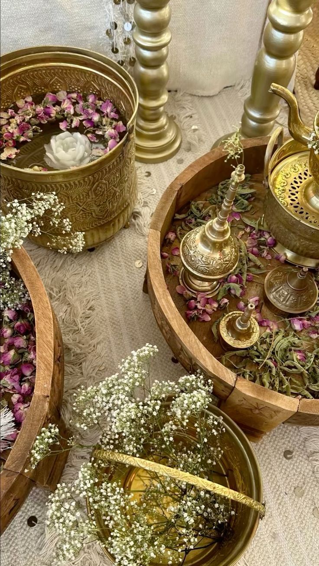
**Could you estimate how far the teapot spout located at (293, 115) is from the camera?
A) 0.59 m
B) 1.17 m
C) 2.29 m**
B

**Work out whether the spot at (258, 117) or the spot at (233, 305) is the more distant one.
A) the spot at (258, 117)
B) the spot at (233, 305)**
A

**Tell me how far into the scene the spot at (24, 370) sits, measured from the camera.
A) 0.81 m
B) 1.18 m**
B

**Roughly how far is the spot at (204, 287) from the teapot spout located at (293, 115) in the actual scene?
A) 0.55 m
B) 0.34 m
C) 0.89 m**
B

